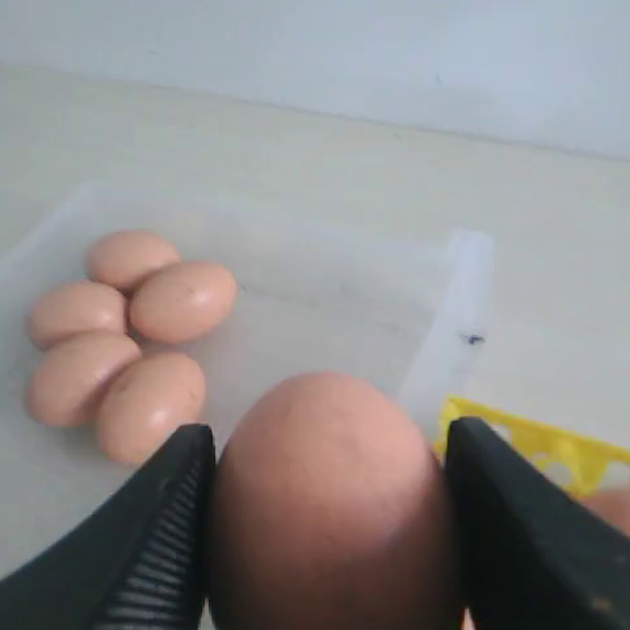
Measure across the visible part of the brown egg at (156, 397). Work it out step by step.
True size: about 5.4 cm
Edge pixels: (99, 443), (197, 366)
Size in pixels = sqrt((197 - 99)^2 + (443 - 366)^2) = 125 px
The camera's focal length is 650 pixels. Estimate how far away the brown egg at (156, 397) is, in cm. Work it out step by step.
Distance = focal length * true size / size in pixels = 650 * 5.4 / 125 = 28.1 cm
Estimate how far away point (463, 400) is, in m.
0.272
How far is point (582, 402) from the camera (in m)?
0.311
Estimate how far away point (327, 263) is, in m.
0.337
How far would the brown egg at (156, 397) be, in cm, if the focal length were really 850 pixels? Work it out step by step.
Distance = focal length * true size / size in pixels = 850 * 5.4 / 125 = 36.7 cm
